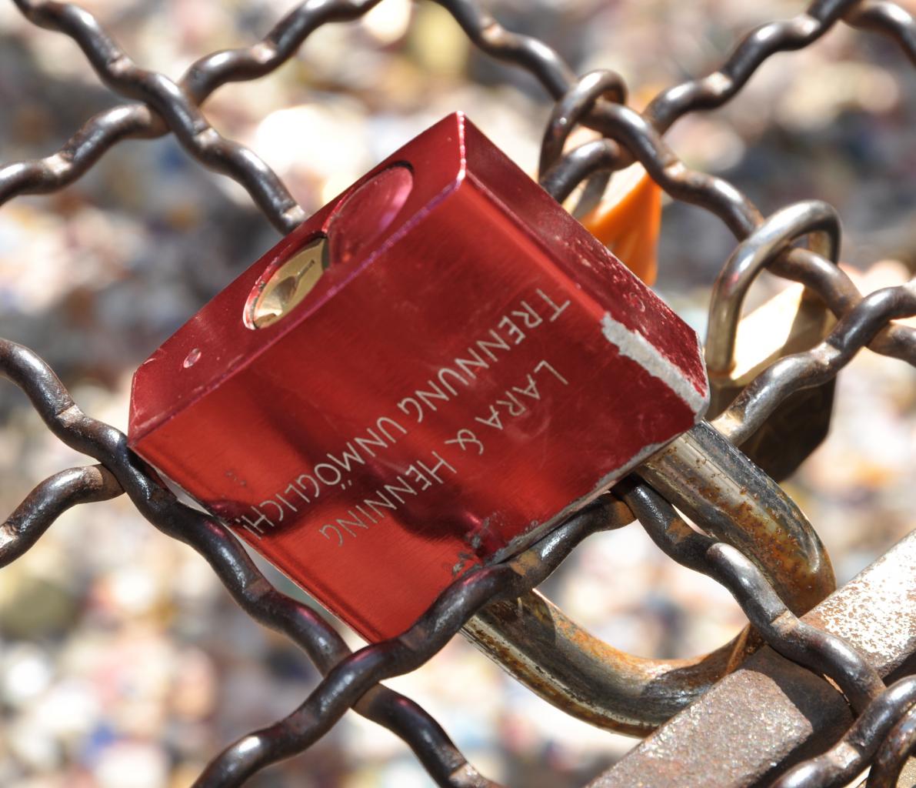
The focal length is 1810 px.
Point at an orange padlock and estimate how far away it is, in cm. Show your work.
Pixel: (629, 221)
Endpoints: (624, 169), (646, 283)
Apparent size = √((646 - 624)² + (283 - 169)²) = 116 px
Physical size ≈ 1.3 cm
Depth = focal length × physical size / apparent size = 1810 × 1.3 / 116 = 20.3 cm
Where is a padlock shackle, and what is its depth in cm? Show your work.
Pixel: (652, 680)
Endpoints: (537, 693), (787, 495)
Apparent size = √((787 - 537)² + (693 - 495)²) = 319 px
Physical size ≈ 3.0 cm
Depth = focal length × physical size / apparent size = 1810 × 3.0 / 319 = 17.0 cm
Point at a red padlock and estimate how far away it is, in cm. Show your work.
Pixel: (418, 384)
Endpoints: (167, 475), (647, 292)
Apparent size = √((647 - 167)² + (475 - 292)²) = 514 px
Physical size ≈ 4.2 cm
Depth = focal length × physical size / apparent size = 1810 × 4.2 / 514 = 14.8 cm
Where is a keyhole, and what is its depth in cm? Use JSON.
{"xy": [289, 284], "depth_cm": 15.1}
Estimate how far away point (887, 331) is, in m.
0.182
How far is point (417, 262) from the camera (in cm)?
14.2
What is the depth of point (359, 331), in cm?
14.4
